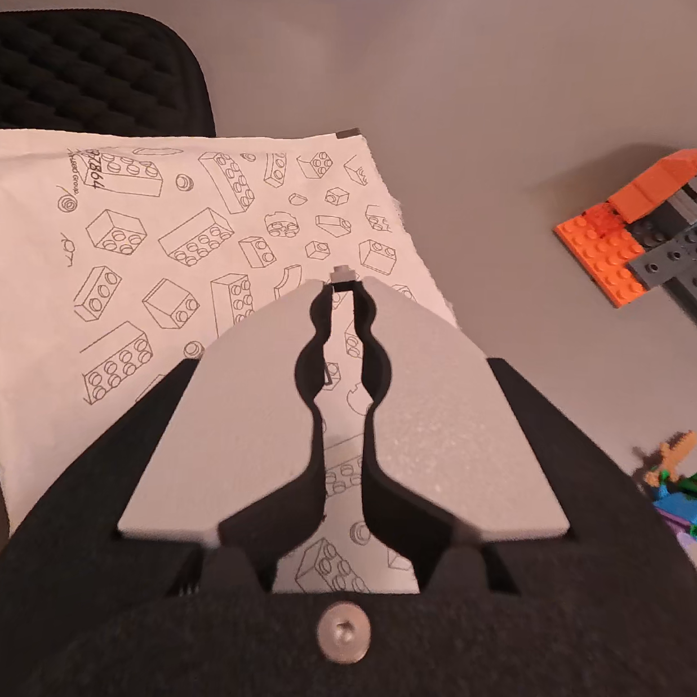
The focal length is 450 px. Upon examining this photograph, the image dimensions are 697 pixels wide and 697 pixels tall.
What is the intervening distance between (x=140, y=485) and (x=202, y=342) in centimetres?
9.9

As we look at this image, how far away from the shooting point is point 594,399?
19.3 centimetres

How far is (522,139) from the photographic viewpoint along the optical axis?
0.796 ft

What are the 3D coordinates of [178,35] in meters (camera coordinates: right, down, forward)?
(-0.096, -0.178, 0.241)

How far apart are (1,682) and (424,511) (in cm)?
5.3

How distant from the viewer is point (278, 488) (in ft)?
0.231

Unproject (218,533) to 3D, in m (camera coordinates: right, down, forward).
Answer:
(-0.018, 0.025, 0.065)

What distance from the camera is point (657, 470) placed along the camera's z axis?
0.587 feet

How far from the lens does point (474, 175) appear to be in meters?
0.229

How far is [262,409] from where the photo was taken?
84mm

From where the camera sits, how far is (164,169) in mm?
175

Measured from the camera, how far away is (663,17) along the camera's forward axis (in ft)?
0.981

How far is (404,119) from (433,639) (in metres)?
0.244

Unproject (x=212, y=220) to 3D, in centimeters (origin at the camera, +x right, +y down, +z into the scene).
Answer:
(-5.7, -5.5, 18.5)

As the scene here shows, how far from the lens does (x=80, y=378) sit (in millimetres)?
138

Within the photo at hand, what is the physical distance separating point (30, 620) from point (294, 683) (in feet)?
0.110

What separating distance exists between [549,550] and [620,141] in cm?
26.9
